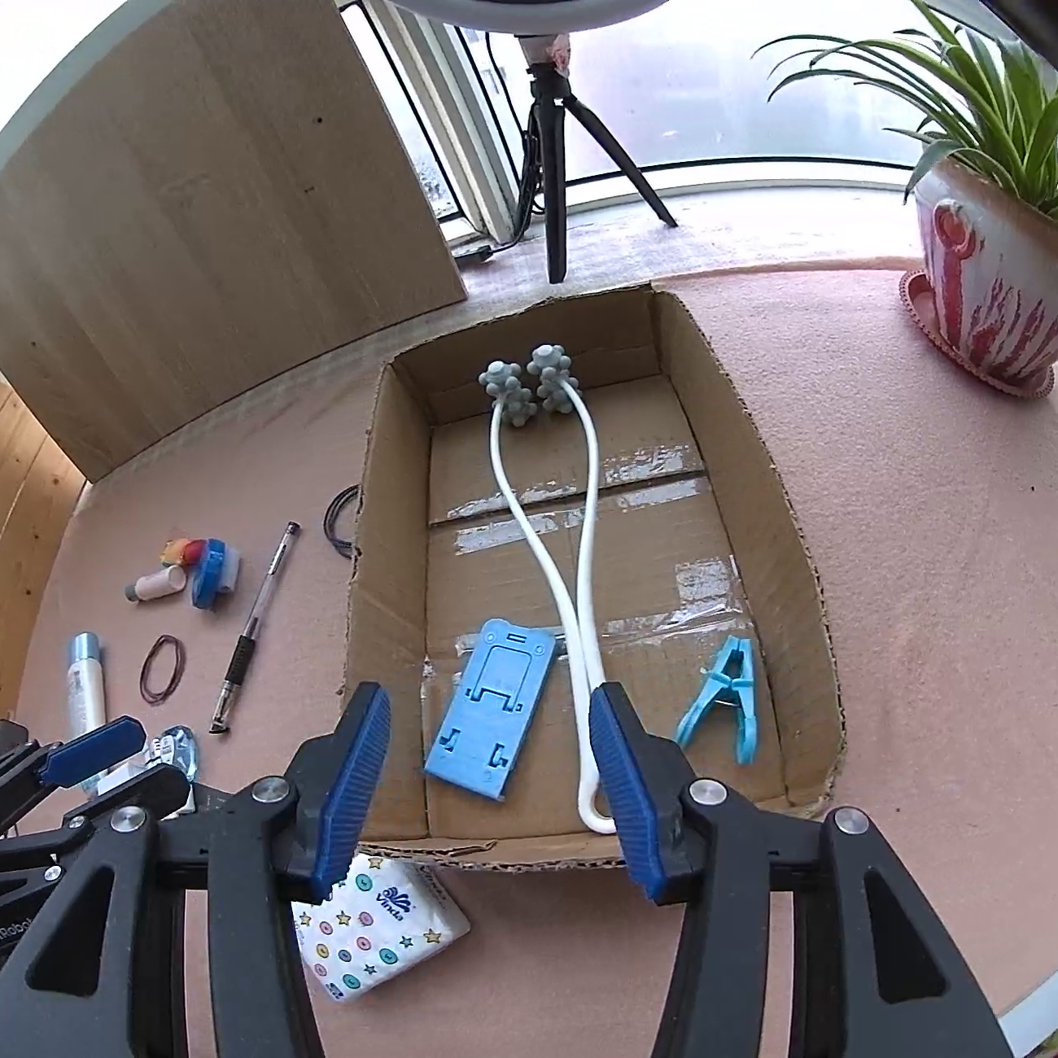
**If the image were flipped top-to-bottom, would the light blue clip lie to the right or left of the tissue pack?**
Right.

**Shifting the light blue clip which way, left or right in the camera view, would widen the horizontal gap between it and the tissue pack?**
Right.

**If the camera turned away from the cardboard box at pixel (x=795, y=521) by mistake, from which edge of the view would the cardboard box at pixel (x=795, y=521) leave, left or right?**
Right.

